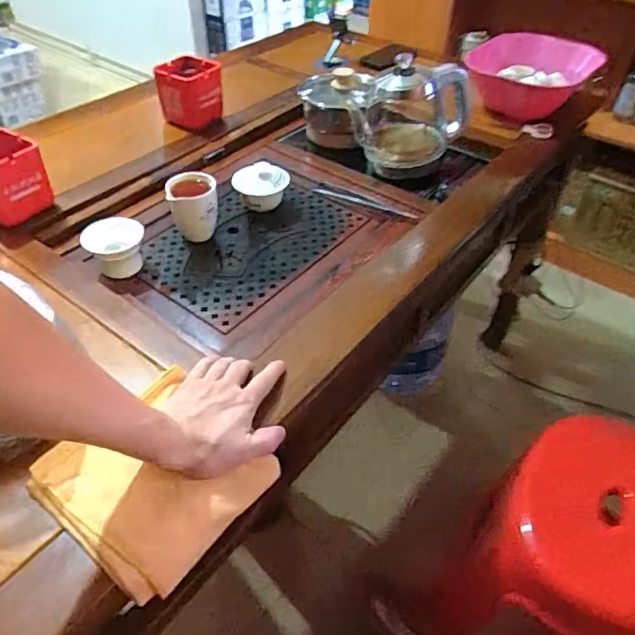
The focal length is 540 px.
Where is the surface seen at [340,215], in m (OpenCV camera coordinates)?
(0.038, -0.165, 0.870)

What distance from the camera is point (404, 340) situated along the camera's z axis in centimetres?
83.2

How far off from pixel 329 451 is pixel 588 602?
74.1cm

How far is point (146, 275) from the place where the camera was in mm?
756

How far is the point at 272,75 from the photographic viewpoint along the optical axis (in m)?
1.258

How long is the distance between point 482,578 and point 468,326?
1065 mm

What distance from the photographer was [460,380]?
1.596 meters

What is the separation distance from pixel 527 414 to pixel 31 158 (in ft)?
4.327

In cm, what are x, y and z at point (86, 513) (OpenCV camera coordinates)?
(-19.5, 16.6, 45.5)

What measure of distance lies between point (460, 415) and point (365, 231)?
34.70 inches

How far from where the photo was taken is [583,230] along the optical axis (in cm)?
197.2

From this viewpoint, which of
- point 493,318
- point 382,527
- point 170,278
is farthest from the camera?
point 493,318

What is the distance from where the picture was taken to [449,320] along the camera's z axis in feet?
4.626

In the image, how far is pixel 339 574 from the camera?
123.3cm

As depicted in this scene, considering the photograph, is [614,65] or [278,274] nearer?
[278,274]

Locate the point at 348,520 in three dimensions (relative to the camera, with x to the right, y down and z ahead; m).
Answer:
(0.074, 0.491, 1.301)

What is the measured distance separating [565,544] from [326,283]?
0.535m

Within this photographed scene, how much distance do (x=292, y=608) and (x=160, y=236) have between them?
0.868 meters

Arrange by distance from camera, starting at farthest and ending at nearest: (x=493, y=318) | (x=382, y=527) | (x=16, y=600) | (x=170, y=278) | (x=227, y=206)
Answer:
(x=493, y=318), (x=382, y=527), (x=227, y=206), (x=170, y=278), (x=16, y=600)

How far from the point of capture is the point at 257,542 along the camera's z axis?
1.293 meters

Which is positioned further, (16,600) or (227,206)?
(227,206)

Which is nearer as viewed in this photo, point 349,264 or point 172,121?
point 349,264

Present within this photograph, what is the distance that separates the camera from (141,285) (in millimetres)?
738
